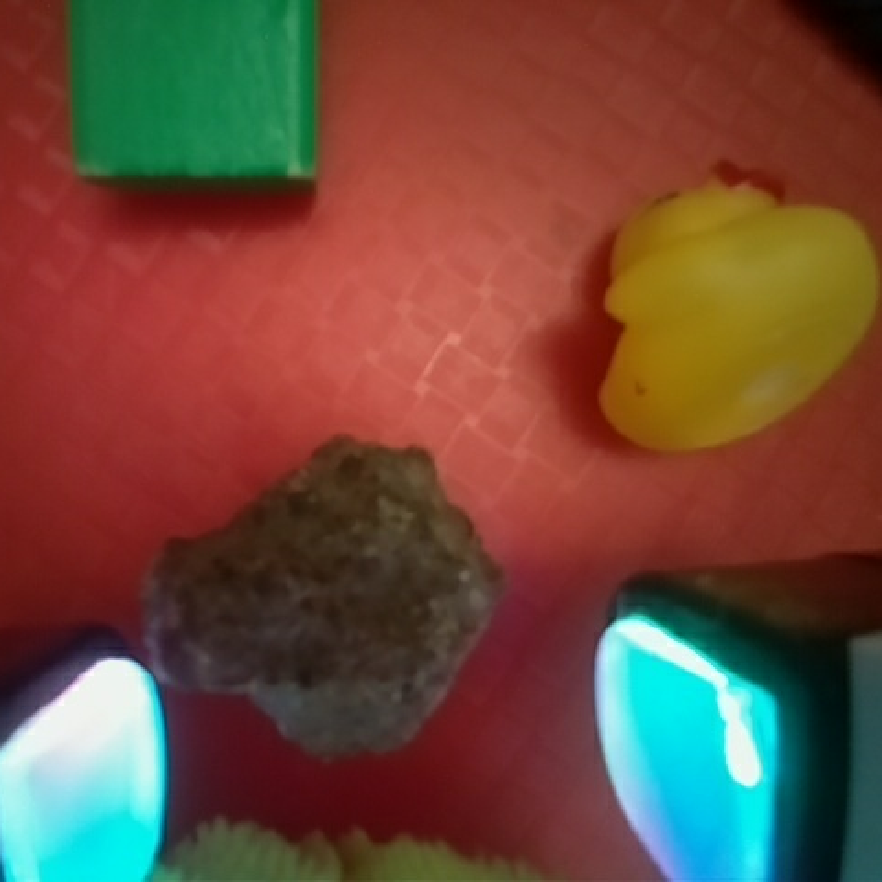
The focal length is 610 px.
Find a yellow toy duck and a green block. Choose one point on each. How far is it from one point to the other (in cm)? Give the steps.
Yellow toy duck: pixel (739, 329), depth ≈ 6.2 cm
Green block: pixel (195, 87), depth ≈ 6.5 cm
Offset across the image ≈ 6.4 cm
Depth offset = 6.5 - 6.2 = 0.3 cm
Straight-line distance = √(offset across the image² + depth offset²) = √(6.4² + 0.3²) = 6.4 cm
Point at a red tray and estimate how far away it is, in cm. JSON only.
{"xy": [50, 366], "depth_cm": 8.0}
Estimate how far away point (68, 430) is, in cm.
8.1
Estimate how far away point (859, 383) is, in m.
0.085
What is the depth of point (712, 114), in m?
0.083
